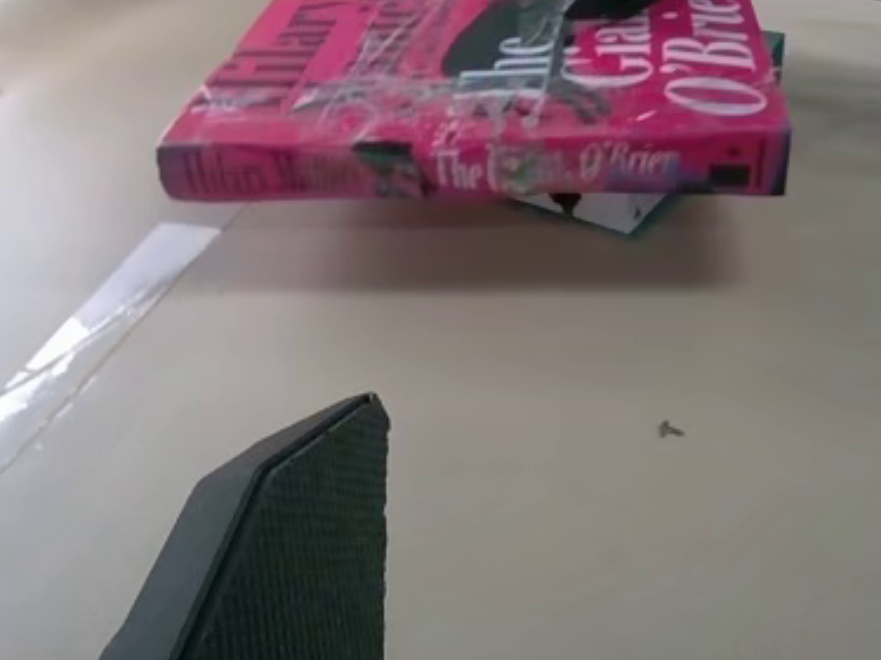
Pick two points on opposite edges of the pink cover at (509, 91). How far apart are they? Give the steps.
Actual size: about 23.3 cm
Edge pixels: (196, 94), (775, 89)
Apparent size = sqrt((775 - 196)^2 + (94 - 89)^2) = 579 px
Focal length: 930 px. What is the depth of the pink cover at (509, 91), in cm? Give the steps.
Depth = focal length * actual size / apparent size = 930 * 23.3 / 579 = 37.4 cm
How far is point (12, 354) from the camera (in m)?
0.332
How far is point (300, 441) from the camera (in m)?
0.089
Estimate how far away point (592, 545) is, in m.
0.257
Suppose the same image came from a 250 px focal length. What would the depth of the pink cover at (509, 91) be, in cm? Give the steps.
Depth = focal length * actual size / apparent size = 250 * 23.3 / 579 = 10.1 cm
